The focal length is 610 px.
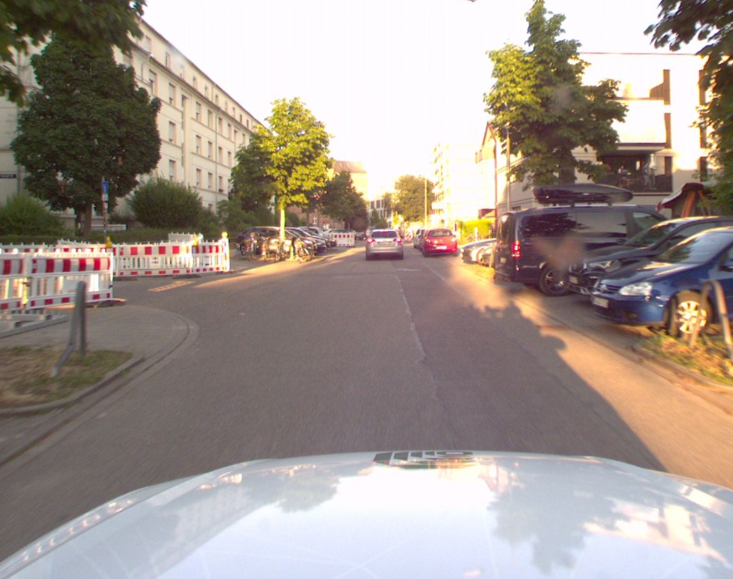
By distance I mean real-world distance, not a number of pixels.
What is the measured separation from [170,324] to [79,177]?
71.6 ft

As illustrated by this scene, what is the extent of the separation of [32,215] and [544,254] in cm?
1966

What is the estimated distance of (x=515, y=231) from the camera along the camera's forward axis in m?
12.9

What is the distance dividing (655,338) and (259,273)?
16.8 metres

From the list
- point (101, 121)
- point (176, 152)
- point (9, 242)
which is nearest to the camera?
point (9, 242)

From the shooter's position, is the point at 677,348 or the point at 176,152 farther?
the point at 176,152

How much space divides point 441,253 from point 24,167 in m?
18.7

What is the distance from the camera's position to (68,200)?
27.2 metres

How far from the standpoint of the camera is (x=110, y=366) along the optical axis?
7097 mm

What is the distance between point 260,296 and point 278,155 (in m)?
13.6

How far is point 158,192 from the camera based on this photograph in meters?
37.1

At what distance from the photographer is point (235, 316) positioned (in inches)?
454

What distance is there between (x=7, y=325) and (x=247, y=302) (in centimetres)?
491

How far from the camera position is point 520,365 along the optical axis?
6.82 metres

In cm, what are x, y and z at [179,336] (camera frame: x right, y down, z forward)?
(-273, 65, 933)

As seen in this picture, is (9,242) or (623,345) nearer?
(623,345)

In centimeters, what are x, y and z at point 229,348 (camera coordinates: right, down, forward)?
(-179, 75, 833)

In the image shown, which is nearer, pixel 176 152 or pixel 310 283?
pixel 310 283

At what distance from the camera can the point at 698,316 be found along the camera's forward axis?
307 inches

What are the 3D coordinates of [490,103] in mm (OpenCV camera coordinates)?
(3732, -5528, 17566)

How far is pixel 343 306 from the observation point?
12.1m

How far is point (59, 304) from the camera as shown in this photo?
11907 mm

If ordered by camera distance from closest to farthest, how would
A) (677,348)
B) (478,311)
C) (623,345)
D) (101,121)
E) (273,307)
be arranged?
1. (677,348)
2. (623,345)
3. (478,311)
4. (273,307)
5. (101,121)
